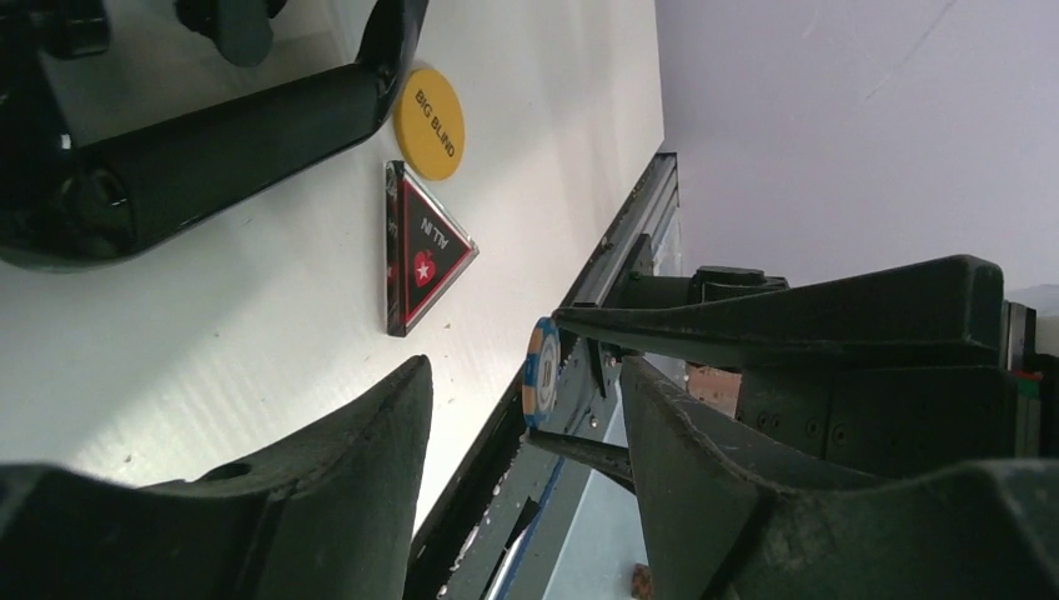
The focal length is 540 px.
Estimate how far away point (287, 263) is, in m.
0.174
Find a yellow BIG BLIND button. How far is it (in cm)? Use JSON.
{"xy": [428, 113], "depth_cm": 23.3}
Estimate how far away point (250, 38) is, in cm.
13.3
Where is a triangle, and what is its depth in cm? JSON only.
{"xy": [431, 249], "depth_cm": 23.3}
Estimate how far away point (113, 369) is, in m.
0.130
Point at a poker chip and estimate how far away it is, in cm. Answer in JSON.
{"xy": [542, 355], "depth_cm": 17.9}
